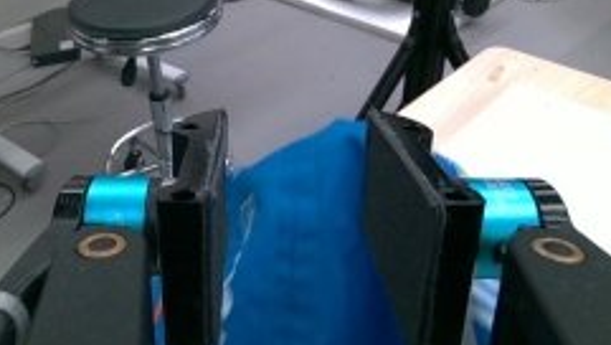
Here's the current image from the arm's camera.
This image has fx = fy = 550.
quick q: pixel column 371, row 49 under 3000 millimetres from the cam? yes
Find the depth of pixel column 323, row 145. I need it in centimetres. I'd say 14.7 centimetres.
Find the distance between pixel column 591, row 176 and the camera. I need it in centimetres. Maybe 56.3 centimetres.
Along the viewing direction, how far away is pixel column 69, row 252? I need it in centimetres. Maybe 6.3 centimetres.
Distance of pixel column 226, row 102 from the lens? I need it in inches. I'd estimate 69.7 inches.
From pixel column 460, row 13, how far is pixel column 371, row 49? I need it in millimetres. 460 millimetres or so.
